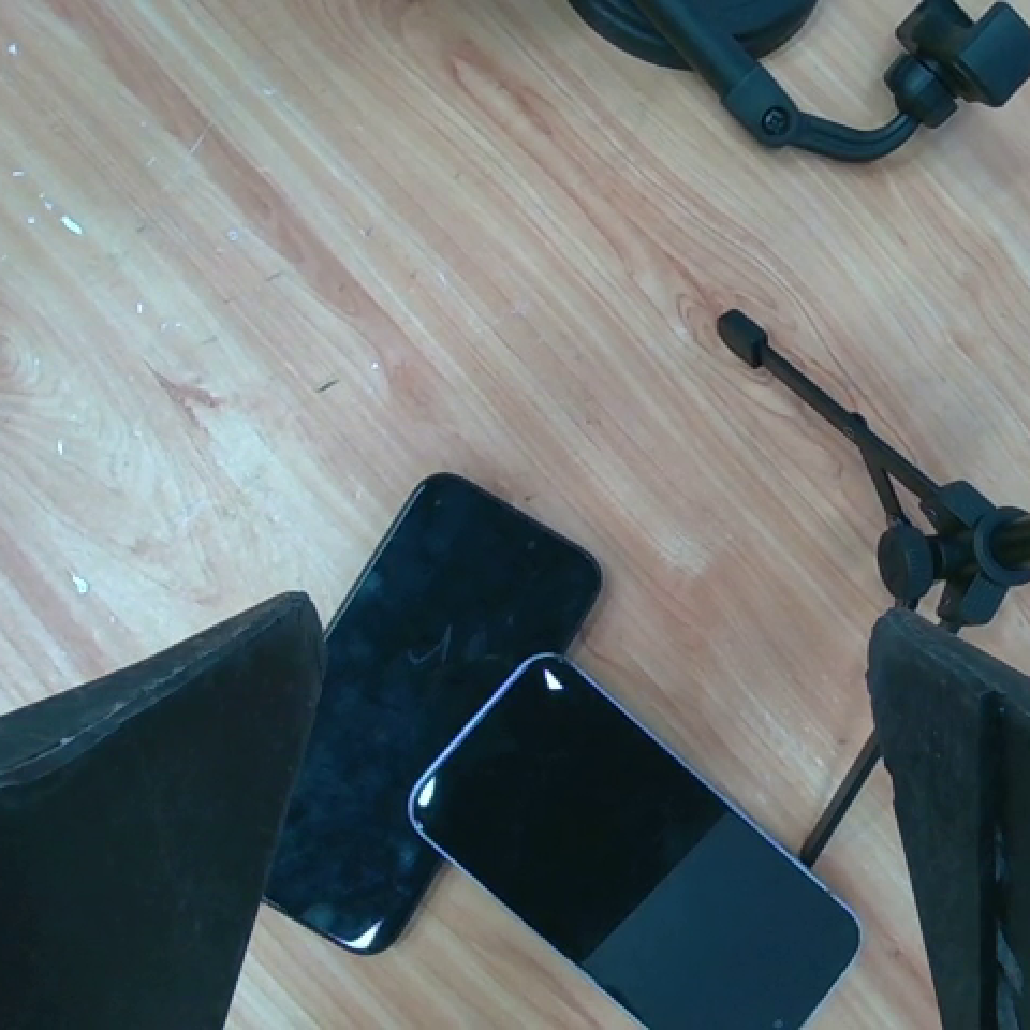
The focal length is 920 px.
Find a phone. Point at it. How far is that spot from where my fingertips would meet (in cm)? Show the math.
Where the fingertips would meet: at (591, 621), depth ≈ 14.9 cm
Phone: at (565, 810), depth ≈ 29.4 cm
Ahead = object depth - fingertip depth = 29.4 - 14.9 = 14.5 cm
Right of the fingertips ≈ -1.4 cm
Down from the fingertips ≈ 7.8 cm
Total distance = sqrt(ahead^2 + right^2 + down^2) = sqrt(14.5^2 + (-1.4)^2 + 7.8^2) = 16.5 cm
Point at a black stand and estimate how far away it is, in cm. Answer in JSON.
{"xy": [968, 59], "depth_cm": 30.0}
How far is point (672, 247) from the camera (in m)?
0.345
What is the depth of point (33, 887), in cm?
7.8
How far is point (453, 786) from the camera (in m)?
0.290
